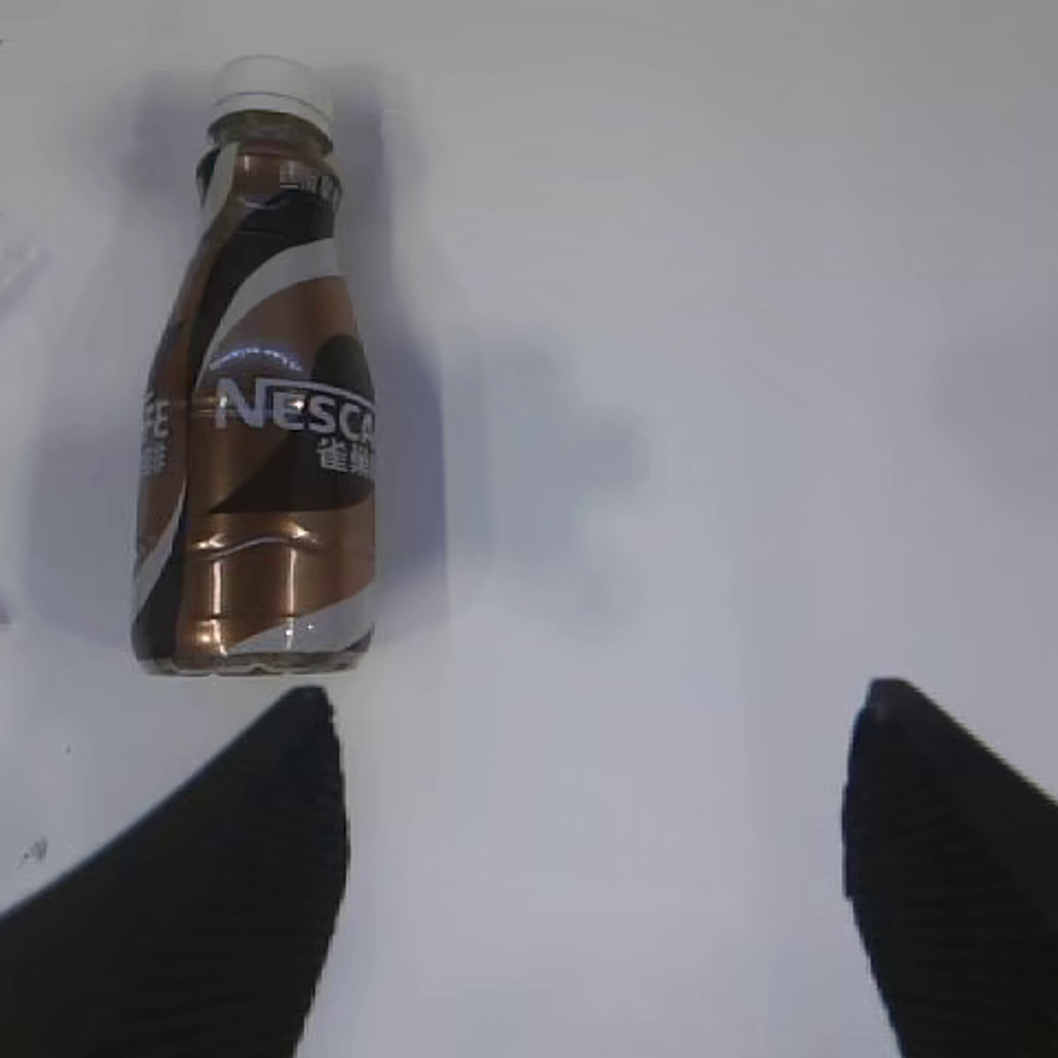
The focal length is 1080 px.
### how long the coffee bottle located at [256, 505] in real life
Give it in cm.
16.4

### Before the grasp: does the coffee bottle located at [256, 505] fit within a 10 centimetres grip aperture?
yes

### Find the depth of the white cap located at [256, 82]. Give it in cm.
29.0

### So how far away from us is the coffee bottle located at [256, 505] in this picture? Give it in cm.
25.4

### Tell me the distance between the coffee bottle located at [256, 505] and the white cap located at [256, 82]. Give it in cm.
11.8

